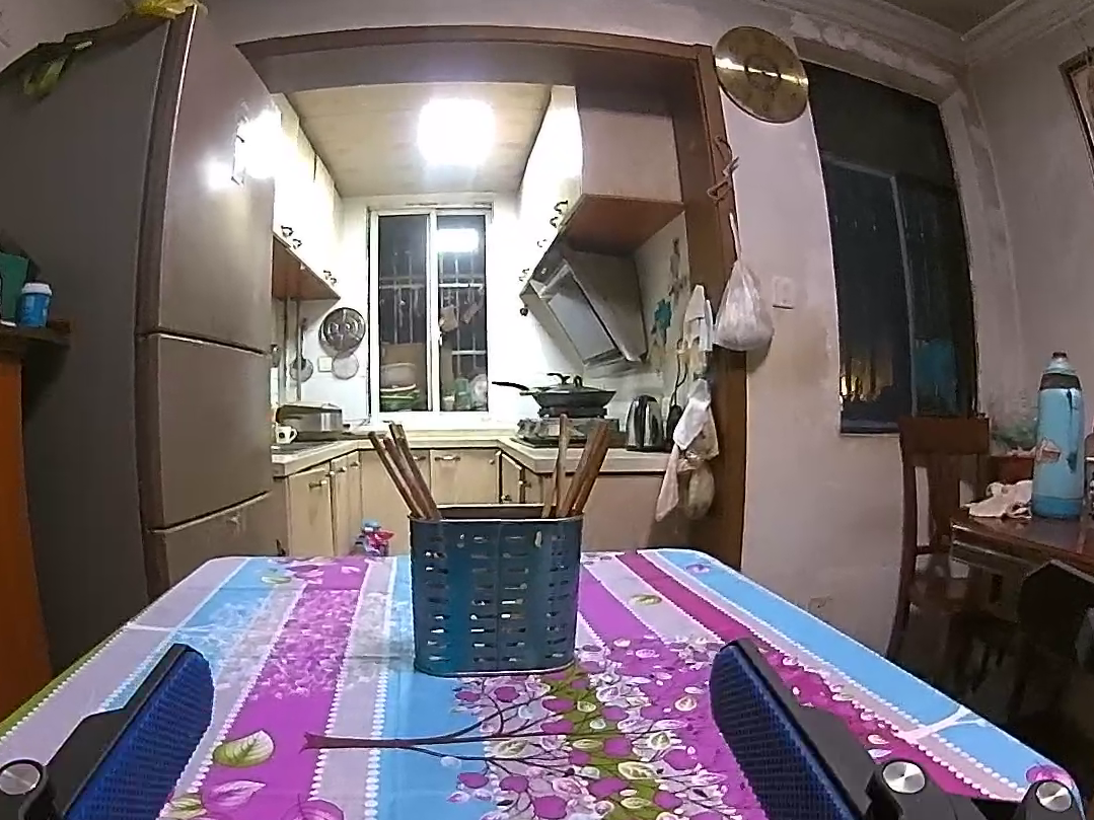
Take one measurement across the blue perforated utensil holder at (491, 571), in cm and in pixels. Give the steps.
Real size ~ 14.2 cm
Edge pixels: (412, 590), (577, 590)
Size in pixels = 577 - 412 = 165 px
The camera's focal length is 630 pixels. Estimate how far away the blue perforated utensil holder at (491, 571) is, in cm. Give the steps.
Distance from the camera = focal length * real size / size in pixels = 630 * 14.2 / 165 = 54.2 cm
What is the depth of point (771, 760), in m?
0.084
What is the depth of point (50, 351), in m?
0.998
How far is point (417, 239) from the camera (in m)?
3.844
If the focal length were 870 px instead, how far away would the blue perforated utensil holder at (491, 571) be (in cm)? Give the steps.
Distance from the camera = focal length * real size / size in pixels = 870 * 14.2 / 165 = 74.9 cm
